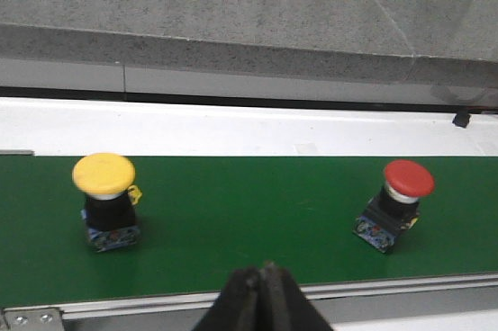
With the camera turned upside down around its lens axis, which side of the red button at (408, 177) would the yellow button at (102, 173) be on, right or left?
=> right
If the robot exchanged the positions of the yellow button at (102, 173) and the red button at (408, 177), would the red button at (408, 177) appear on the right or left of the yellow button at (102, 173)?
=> left
